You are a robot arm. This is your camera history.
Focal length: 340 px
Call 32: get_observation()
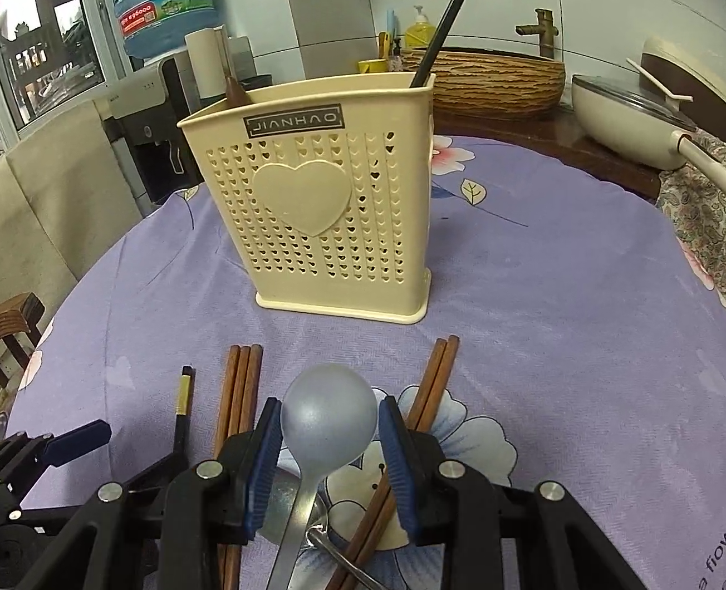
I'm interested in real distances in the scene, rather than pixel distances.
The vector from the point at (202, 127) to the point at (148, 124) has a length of 0.744m.
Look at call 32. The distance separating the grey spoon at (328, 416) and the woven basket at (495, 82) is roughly 0.653m.
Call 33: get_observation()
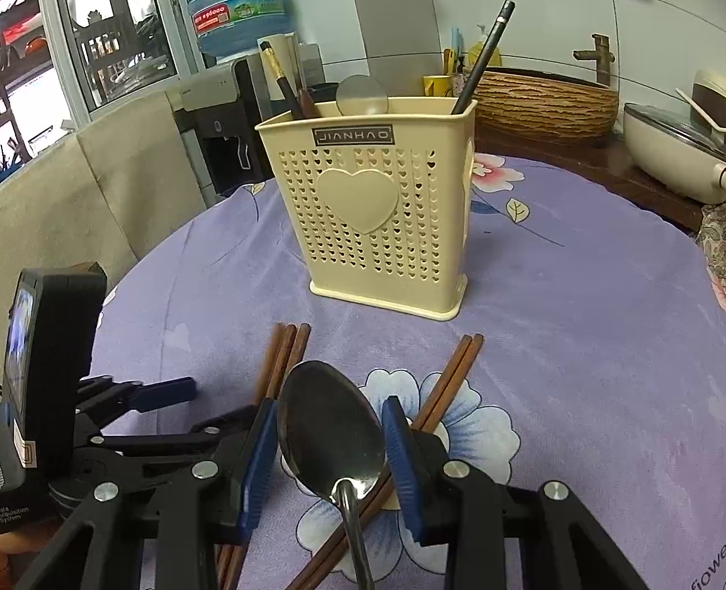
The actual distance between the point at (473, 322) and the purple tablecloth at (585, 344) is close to 0.092m.
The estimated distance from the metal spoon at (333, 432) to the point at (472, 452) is 0.105m.
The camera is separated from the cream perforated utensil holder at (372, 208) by 0.219m.
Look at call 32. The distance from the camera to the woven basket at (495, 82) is 0.515m.
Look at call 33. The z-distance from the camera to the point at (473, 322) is 0.253m.
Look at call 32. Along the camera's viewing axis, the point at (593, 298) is 0.224m out.
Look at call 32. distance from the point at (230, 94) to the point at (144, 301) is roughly 0.210m
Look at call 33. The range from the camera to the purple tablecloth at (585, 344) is 0.215m.
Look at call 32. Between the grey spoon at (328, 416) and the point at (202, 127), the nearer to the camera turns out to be the grey spoon at (328, 416).
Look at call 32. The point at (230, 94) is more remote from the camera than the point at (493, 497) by 0.128m.
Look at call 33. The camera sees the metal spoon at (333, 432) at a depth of 0.113m.
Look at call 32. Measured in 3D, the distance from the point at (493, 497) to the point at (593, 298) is 0.224m.
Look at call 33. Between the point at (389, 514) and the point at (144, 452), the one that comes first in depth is the point at (144, 452).
